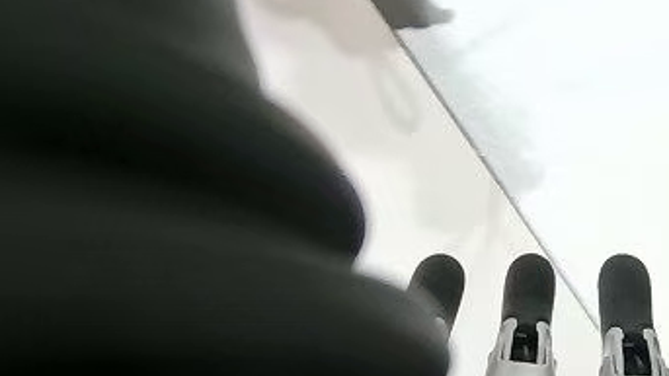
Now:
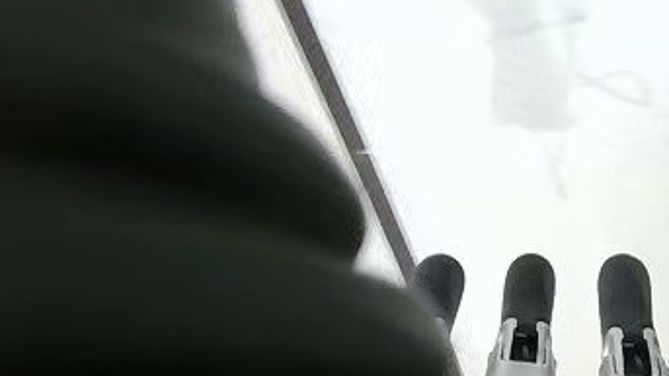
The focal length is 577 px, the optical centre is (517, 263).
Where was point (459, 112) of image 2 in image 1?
[566, 74]
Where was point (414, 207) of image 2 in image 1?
[538, 199]
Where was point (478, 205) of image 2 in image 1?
[609, 174]
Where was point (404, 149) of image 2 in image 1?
[515, 136]
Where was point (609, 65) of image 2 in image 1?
out of view
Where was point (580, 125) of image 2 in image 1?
out of view
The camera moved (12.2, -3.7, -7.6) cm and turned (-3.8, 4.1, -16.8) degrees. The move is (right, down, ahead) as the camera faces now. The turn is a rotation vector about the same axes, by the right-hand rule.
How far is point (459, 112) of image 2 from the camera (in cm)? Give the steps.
Same point in image 1: (566, 74)
Lens distortion: small
With the camera's turn undone = (566, 74) rotated by (3.8, -4.1, 16.8) degrees = (585, 49)
Parallax in x = 585 - 459 = 126 px
Pixels from centre = 585 - 517 = 68 px
Depth = (focal length × move right - pixels from centre × move ahead) / parallax = (577 × 12.2 - 68 × (-7.6)) / 126 = (7039.4 - (-516.8)) / 126 = 7556.2 / 126 = 60.0 cm
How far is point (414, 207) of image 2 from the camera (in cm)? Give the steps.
Same point in image 1: (538, 199)
Lens distortion: small
With the camera's turn undone = (538, 199) rotated by (3.8, -4.1, 16.8) degrees = (521, 163)
Parallax in x = 521 - 414 = 107 px
Pixels from centre = 521 - 517 = 4 px
Depth = (focal length × move right - pixels from centre × move ahead) / parallax = (577 × 12.2 - 4 × (-7.6)) / 107 = (7039.4 - (-30.4)) / 107 = 7069.8 / 107 = 66.1 cm
